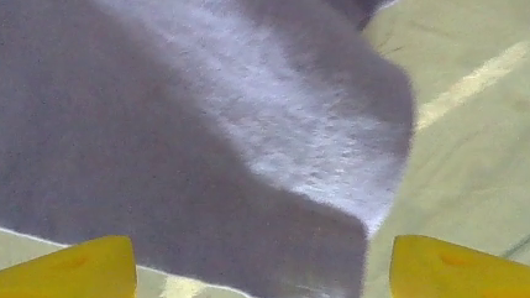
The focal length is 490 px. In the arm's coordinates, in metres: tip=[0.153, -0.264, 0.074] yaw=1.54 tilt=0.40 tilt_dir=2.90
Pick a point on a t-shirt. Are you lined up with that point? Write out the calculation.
T-shirt: pixel (153, 100)
Spot straight below the gripper: (245, 186)
Offset right in the picture ~ -0.027 m
Offset up in the picture ~ 0.026 m
Picture right, in the arm's axes = (cos(yaw), sin(yaw)) = (cos(1.54), sin(1.54)) = (0.031, 1.000)
Picture up, in the arm's axes = (-sin(yaw), cos(yaw)) = (-1.000, 0.031)
Move = offset right * picture right + offset up * picture up = -0.027 * (0.031, 1.000) + 0.026 * (-1.000, 0.031) = (-0.027, -0.026) m
Goal = tip + move = (0.153, -0.264) + (-0.027, -0.026) = (0.126, -0.290) m
Length of the move = sqrt((-0.027)**2 + (-0.026)**2) = 0.037 m
Lined up (within 0.02 m)? 0.037 >= 0.02, so no
